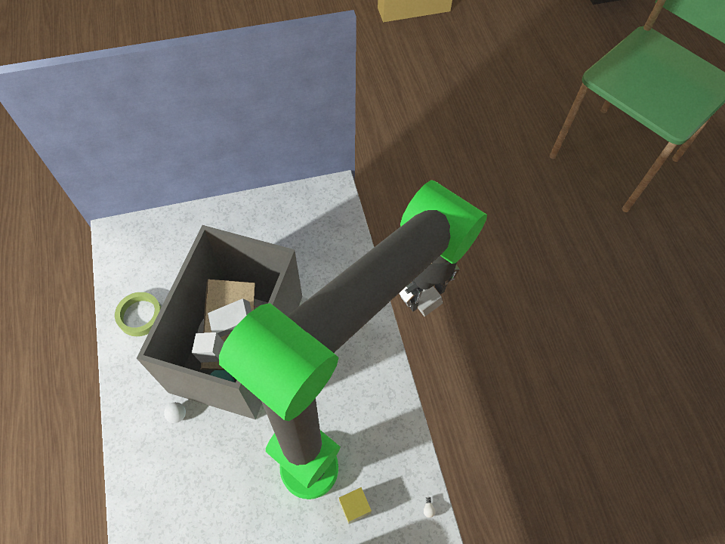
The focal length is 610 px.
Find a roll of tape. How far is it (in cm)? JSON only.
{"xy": [127, 304], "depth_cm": 138.2}
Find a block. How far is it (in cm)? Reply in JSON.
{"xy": [228, 316], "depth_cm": 117.8}
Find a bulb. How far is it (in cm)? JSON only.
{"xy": [429, 508], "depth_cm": 118.3}
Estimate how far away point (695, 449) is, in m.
2.072
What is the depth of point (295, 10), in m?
3.050
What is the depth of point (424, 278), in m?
1.015
